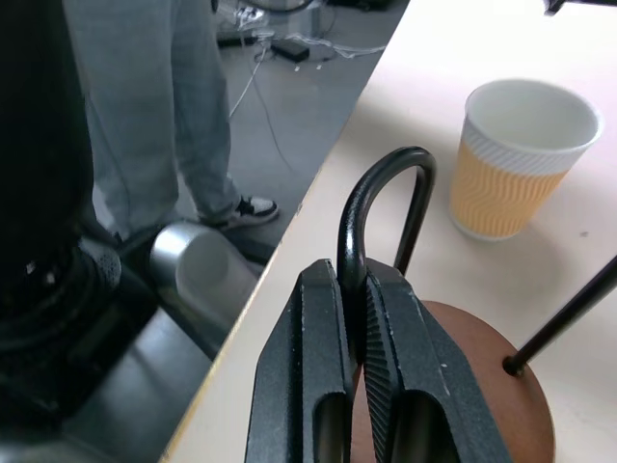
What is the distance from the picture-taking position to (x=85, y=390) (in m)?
0.361

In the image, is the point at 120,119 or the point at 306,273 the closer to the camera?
the point at 306,273

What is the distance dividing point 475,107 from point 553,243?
4.38 inches

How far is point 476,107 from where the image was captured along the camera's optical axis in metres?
0.238

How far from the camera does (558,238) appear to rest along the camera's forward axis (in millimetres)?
264

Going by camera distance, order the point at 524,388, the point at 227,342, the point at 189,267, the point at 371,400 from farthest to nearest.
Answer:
the point at 189,267 → the point at 227,342 → the point at 524,388 → the point at 371,400

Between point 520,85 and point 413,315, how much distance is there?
0.232 metres

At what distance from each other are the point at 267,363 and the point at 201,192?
3.550 ft

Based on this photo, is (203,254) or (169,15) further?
(169,15)

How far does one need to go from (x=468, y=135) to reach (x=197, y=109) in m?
0.770

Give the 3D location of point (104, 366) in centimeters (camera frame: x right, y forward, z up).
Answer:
(-19.4, 36.8, -13.1)

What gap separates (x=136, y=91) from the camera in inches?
26.07

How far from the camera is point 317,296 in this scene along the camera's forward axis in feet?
0.248

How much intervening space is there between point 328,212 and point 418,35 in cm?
32.6

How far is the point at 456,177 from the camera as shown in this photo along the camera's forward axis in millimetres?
257

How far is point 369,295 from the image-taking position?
7.9cm

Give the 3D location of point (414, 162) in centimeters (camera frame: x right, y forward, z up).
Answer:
(3.0, 10.4, 1.9)

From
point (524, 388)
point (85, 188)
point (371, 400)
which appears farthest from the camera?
point (85, 188)

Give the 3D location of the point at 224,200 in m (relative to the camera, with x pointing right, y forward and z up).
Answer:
(-0.239, 1.152, 0.095)

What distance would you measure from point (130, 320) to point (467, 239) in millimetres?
324

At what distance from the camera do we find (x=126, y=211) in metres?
0.828

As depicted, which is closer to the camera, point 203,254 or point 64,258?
point 64,258

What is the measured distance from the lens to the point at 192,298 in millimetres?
409
